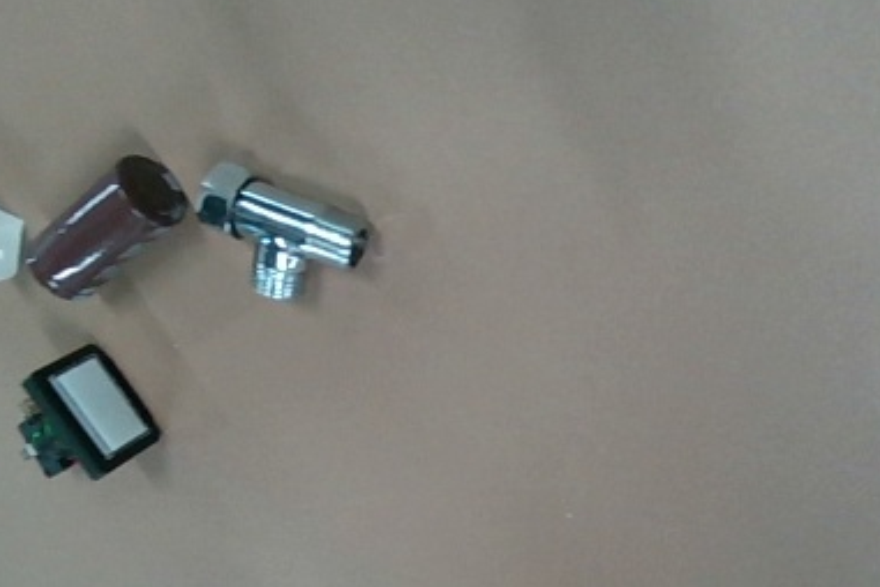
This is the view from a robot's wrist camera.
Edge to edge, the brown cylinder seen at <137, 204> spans 2.6 centimetres.
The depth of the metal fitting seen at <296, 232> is 31.0 centimetres.
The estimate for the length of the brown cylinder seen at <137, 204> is 6.6 centimetres.
